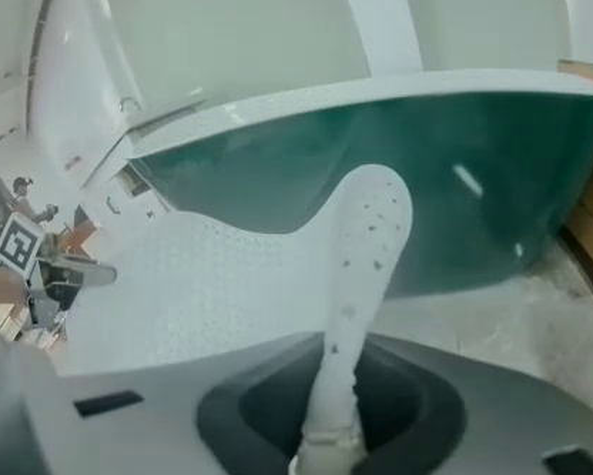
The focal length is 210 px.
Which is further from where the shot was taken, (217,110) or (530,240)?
(217,110)

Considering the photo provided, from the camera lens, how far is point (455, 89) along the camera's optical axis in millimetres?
180

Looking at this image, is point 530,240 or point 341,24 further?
point 341,24

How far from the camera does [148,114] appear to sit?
29.46 inches

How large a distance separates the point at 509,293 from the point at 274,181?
0.685 m

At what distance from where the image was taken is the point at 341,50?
0.766 meters

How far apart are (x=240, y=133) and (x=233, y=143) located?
23mm

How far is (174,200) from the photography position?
0.454 meters

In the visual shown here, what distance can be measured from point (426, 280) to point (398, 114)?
0.432 metres

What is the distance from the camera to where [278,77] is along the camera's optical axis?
0.954 metres

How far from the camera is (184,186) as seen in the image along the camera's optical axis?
41.2 centimetres

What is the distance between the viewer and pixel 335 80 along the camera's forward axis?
2.844 ft

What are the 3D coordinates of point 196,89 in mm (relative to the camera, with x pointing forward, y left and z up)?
(1147, 660, 903)

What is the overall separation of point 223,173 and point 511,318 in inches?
29.84

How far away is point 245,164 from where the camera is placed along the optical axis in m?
0.339

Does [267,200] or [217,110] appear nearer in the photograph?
[267,200]

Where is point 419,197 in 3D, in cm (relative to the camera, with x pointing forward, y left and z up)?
(30.7, -19.8, 6.4)
